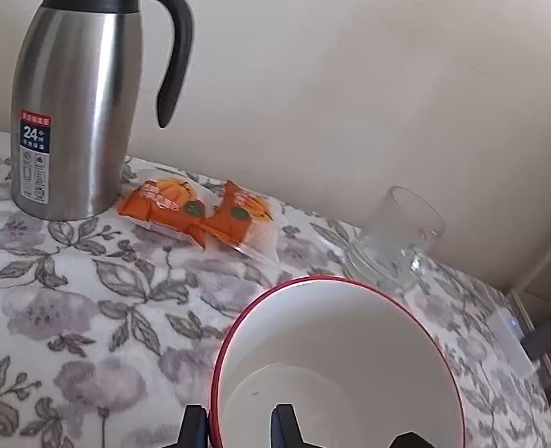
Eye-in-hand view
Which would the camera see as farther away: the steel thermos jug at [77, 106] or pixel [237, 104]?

Pixel [237, 104]

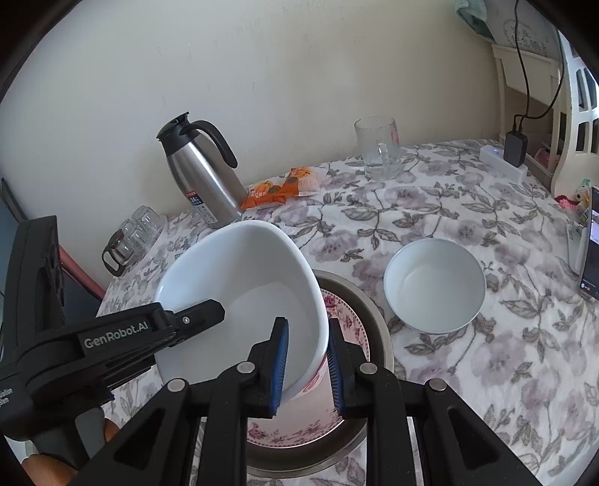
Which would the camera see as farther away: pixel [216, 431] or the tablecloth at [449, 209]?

The tablecloth at [449, 209]

